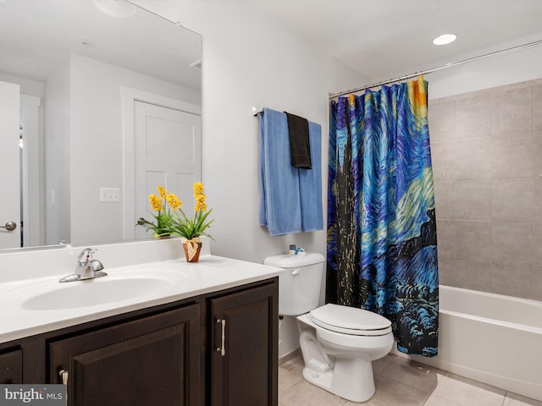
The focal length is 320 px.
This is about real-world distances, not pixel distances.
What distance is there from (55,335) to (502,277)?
2.91 metres

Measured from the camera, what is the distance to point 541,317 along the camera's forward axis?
2.20 metres

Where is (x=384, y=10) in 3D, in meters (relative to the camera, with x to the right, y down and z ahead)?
(0.73, -1.23, 2.03)

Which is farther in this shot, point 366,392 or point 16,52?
point 366,392

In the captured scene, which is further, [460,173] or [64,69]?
[460,173]

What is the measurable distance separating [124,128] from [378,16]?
1.75 meters

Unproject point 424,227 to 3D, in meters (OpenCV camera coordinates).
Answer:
(1.00, 0.16, 2.07)

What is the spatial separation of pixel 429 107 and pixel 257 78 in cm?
172

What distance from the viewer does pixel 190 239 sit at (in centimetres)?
152

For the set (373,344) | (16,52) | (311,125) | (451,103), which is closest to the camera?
(16,52)

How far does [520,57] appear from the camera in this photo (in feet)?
7.91

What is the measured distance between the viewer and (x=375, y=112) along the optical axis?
2332 millimetres

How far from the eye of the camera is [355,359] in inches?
72.9

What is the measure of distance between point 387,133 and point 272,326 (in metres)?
1.58

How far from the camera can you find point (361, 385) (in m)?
1.83

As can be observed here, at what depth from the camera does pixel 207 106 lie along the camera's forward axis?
5.75 feet

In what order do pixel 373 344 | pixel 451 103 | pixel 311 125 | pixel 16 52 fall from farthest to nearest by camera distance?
1. pixel 451 103
2. pixel 311 125
3. pixel 373 344
4. pixel 16 52

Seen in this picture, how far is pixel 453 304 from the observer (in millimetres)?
2582

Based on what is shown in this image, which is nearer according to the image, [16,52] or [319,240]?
[16,52]

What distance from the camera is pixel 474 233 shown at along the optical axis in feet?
8.63

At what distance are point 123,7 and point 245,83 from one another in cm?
73

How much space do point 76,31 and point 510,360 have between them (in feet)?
9.34

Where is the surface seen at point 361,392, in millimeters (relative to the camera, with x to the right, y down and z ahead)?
(515, 1081, 1823)
